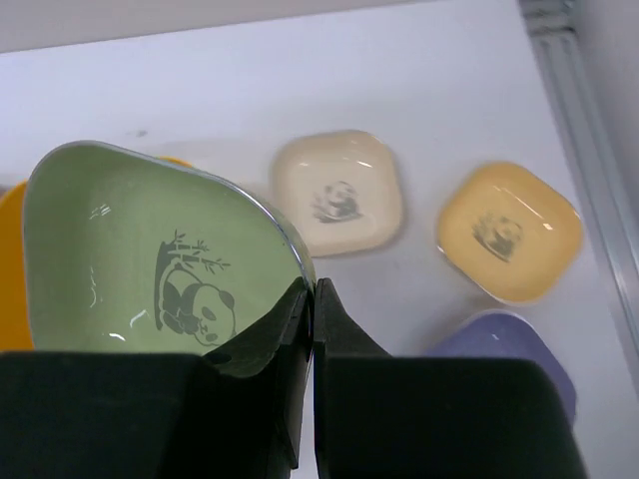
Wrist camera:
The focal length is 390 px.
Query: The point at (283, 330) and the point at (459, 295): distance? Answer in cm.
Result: 38.8 centimeters
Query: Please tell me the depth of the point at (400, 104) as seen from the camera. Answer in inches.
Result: 19.5 inches
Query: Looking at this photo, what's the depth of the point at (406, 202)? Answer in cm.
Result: 46.7 centimeters
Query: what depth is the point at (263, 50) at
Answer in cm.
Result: 51.4 centimeters
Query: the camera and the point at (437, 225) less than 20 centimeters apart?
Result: no
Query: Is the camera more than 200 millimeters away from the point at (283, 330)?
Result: no
